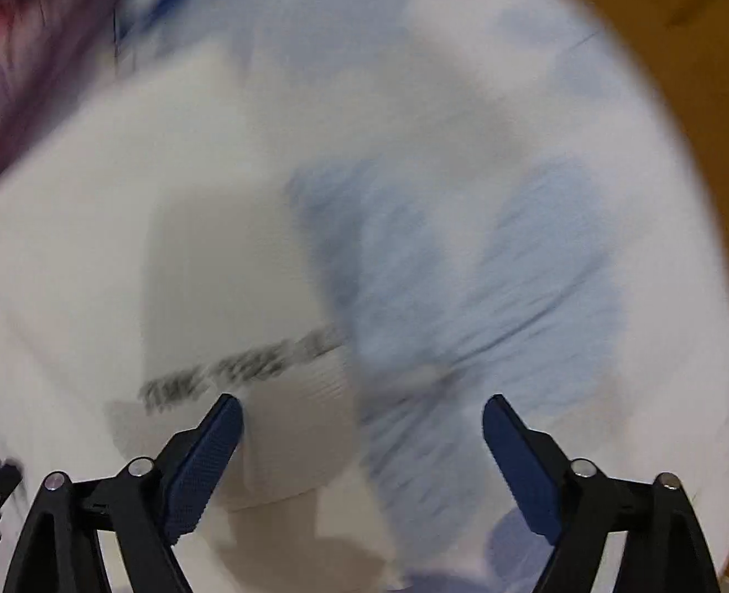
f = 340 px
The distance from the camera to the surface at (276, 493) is 10.2 centimeters.
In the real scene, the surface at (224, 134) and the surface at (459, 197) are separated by 9.4 centimeters, point to point.
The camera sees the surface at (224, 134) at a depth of 10.9 centimeters.
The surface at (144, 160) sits 10.5 centimeters from the camera.
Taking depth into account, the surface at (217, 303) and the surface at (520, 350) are 11.2 centimeters apart.
